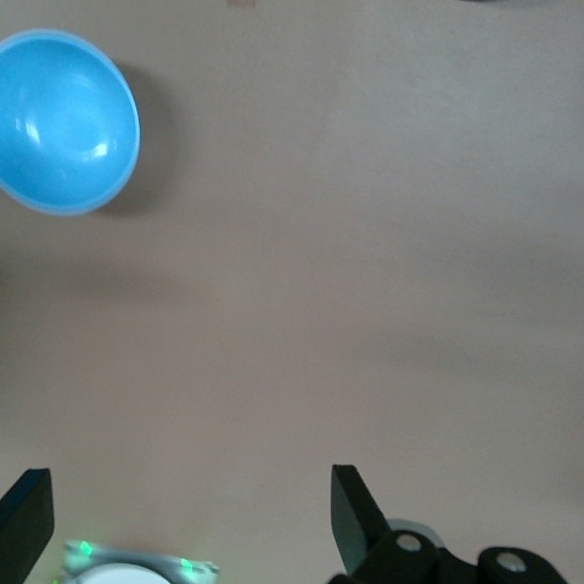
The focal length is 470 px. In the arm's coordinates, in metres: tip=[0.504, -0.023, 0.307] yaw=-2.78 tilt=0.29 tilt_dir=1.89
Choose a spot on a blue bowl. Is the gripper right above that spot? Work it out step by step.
Blue bowl: at (54, 118)
Spot straight below the gripper: (216, 240)
Gap right in the picture ~ -0.139 m
Gap up in the picture ~ 0.115 m
Picture right, in the arm's axes = (cos(yaw), sin(yaw)) = (cos(-2.78), sin(-2.78)) = (-0.935, -0.354)
Picture up, in the arm's axes = (-sin(yaw), cos(yaw)) = (0.354, -0.935)
Move = gap right * picture right + gap up * picture up = -0.139 * (-0.935, -0.354) + 0.115 * (0.354, -0.935) = (0.171, -0.058) m
New position = tip + move = (0.504, -0.023) + (0.171, -0.058) = (0.675, -0.081) m
Length of the move = sqrt(0.171**2 + (-0.058)**2) = 0.181 m
Lined up (within 0.02 m)? 0.181 >= 0.02, so no
